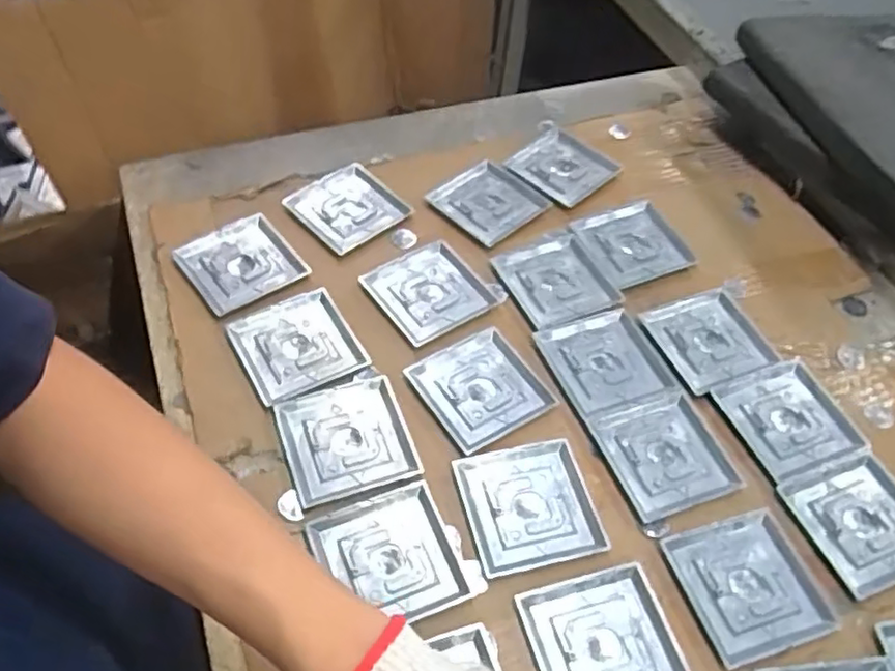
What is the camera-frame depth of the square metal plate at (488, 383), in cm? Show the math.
Edges: (443, 348), (508, 434)
True span across the view ≈ 8.6 cm
Span in the image = √((508 - 443)² + (434 - 348)²) = 108 px
Focal length ≈ 670 px
Distance = focal length × true span / span in the image = 670 × 8.6 / 108 = 53.4 cm
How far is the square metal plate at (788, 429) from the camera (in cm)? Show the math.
Edges: (753, 372), (825, 470)
True span across the view ≈ 9.6 cm
Span in the image = √((825 - 753)² + (470 - 372)²) = 122 px
Distance = focal length × true span / span in the image = 670 × 9.6 / 122 = 52.7 cm
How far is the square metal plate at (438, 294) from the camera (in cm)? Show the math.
Edges: (359, 279), (500, 302)
True span across the view ≈ 12.5 cm
Span in the image = √((500 - 359)² + (302 - 279)²) = 143 px
Distance = focal length × true span / span in the image = 670 × 12.5 / 143 = 58.6 cm
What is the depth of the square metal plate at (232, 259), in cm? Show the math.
Edges: (193, 288), (287, 242)
True span across the view ≈ 9.3 cm
Span in the image = √((287 - 193)² + (288 - 242)²) = 105 px
Distance = focal length × true span / span in the image = 670 × 9.3 / 105 = 59.3 cm
